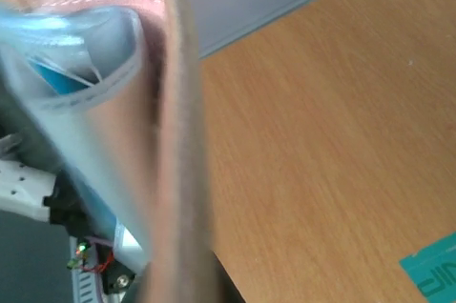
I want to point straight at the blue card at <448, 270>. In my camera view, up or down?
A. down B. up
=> A.
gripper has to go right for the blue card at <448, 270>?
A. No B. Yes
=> B.
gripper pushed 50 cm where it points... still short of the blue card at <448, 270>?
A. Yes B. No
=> B.
